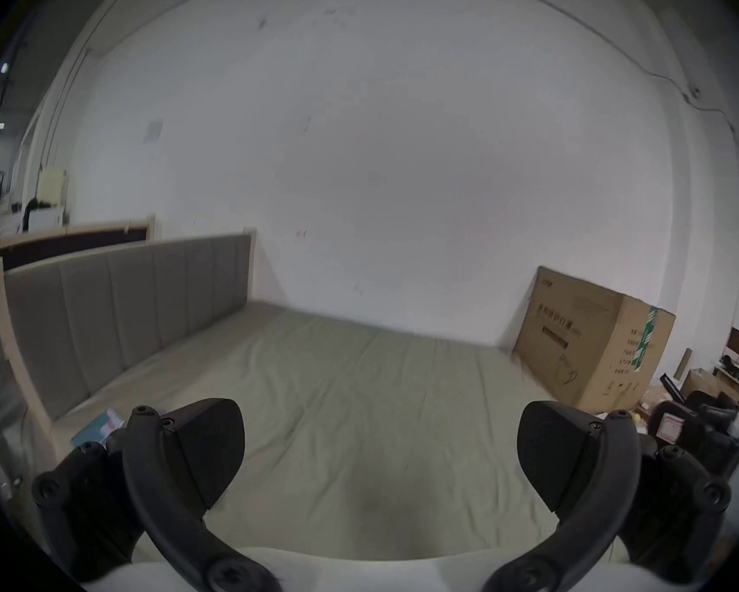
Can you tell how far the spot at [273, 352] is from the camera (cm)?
81.3 centimeters
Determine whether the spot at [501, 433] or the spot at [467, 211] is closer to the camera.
the spot at [501, 433]
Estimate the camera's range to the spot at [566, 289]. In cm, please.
86.0 centimeters
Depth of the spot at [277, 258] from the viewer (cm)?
120.9 centimeters
